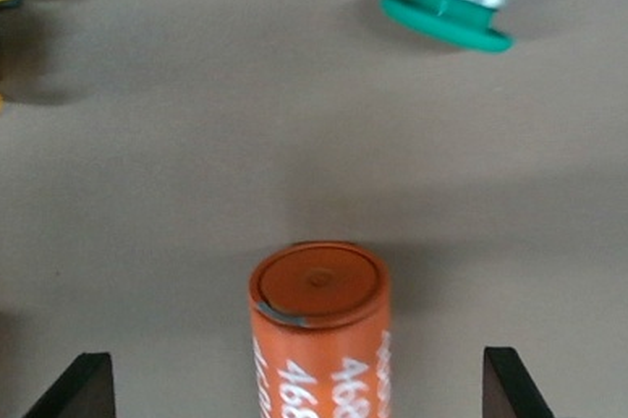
The TCP reaches the orange cylinder located at (321, 294) after a tool-frame translation of zero centimetres right, one centimetre up and three centimetres forward.
